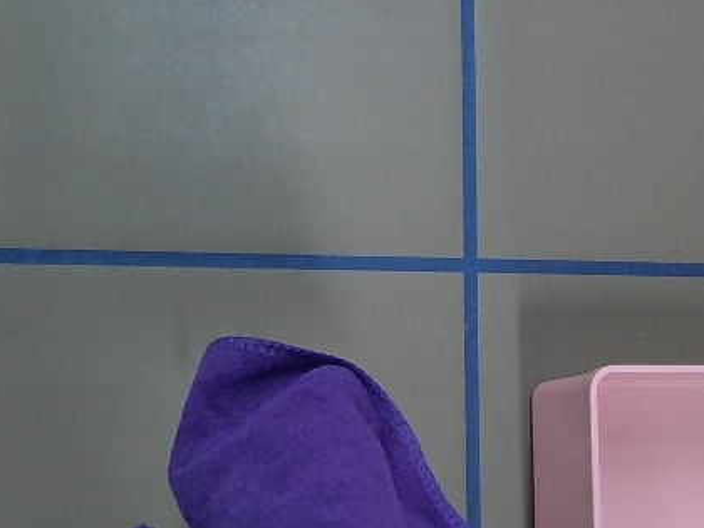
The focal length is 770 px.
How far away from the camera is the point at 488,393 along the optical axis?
1.722ft

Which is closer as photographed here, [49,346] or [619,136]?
[49,346]

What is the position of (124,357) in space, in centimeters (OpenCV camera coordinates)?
(-14.5, 6.0, 48.6)

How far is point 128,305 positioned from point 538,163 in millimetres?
298

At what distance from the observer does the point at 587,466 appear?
433 mm

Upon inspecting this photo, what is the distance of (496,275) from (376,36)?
0.186m

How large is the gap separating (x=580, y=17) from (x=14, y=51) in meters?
0.393

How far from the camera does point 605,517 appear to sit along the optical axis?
522mm

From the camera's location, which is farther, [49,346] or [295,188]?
[295,188]

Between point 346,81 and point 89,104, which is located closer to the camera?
point 89,104

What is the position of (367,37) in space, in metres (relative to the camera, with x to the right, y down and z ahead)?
(0.011, -0.156, 0.548)

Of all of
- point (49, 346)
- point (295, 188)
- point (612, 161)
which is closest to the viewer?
point (49, 346)

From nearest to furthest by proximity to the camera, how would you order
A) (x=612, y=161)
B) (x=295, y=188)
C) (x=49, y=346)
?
(x=49, y=346), (x=295, y=188), (x=612, y=161)

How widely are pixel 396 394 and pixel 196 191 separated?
18.8cm

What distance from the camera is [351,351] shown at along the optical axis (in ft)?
1.681

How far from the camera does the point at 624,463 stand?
0.530m

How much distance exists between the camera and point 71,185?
1.630 ft

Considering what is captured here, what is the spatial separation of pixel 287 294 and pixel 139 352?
0.103m

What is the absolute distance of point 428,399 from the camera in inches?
20.34

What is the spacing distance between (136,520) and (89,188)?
21.4 cm

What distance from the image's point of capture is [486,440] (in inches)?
20.45

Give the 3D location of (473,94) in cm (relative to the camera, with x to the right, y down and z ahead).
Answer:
(8.5, -11.8, 55.6)

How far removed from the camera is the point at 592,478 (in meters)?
0.427
